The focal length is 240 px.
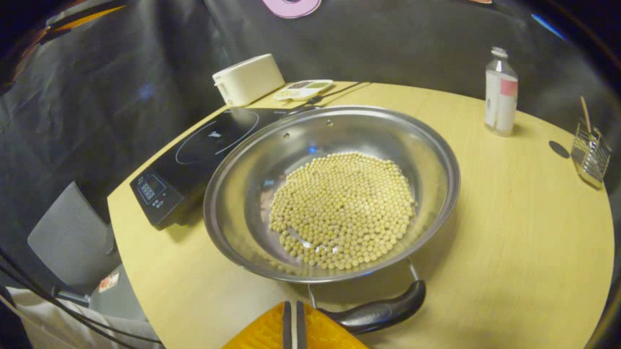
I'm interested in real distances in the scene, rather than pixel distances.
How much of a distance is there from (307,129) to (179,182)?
20.8cm

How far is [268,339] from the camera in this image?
8.2 cm

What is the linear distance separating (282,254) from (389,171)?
16.2cm

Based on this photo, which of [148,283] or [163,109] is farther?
[163,109]

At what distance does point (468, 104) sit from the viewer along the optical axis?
0.430 m

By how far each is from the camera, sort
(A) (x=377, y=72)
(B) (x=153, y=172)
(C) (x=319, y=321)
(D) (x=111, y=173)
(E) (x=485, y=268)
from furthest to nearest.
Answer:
1. (D) (x=111, y=173)
2. (A) (x=377, y=72)
3. (B) (x=153, y=172)
4. (E) (x=485, y=268)
5. (C) (x=319, y=321)

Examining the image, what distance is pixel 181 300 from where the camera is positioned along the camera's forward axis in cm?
19.5

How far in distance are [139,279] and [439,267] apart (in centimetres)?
38.2

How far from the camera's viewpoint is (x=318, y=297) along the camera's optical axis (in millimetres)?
182

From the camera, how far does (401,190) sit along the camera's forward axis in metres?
0.241

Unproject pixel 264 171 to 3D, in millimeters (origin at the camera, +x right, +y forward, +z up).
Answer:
(-58, 292, 5)

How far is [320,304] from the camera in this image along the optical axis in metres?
0.176

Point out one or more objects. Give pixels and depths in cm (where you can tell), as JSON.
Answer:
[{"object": "wooden table", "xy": [518, 237]}, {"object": "wide steel pot", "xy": [245, 193], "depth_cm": 26.2}, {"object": "bottle", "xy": [501, 91]}, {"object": "grey chair", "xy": [70, 237]}, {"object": "glass holder", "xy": [589, 153]}, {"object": "white toaster", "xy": [248, 78], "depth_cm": 65.5}]

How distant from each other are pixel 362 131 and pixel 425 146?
0.295 ft

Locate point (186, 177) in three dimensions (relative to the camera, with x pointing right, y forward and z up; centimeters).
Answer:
(-18.6, 31.4, 0.2)

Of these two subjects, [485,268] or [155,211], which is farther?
[155,211]

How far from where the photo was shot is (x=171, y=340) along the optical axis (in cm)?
15.2

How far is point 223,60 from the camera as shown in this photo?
2.776 feet
